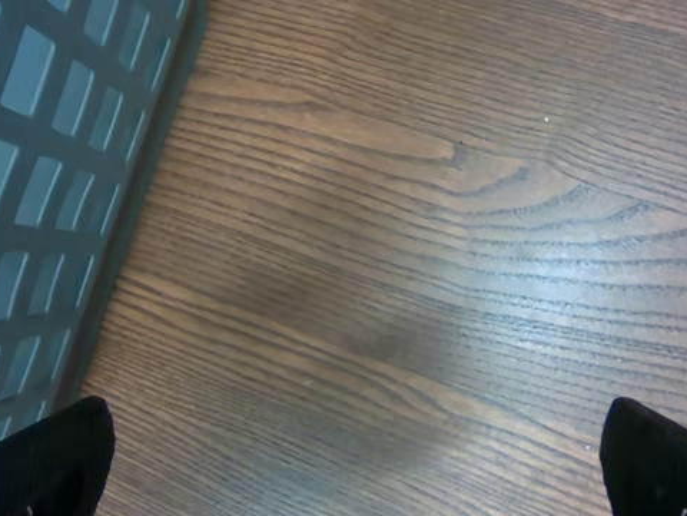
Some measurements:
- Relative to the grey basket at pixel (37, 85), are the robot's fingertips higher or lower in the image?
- lower
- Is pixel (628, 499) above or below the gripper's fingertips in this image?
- below
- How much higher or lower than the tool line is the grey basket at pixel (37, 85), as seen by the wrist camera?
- up: 57 mm
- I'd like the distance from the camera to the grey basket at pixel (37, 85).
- 152 mm
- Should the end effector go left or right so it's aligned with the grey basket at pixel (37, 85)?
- left
